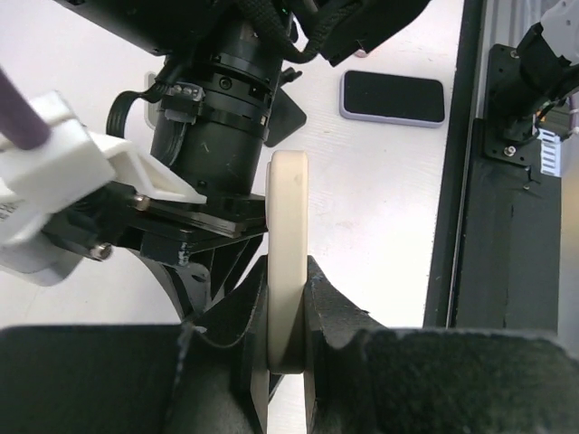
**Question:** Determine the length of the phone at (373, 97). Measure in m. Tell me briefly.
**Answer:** The longest side of the phone at (373, 97) is approximately 0.148 m.

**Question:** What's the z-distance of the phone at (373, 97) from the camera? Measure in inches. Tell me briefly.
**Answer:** Relative to the camera, the phone at (373, 97) sits at a depth of 19.5 in.

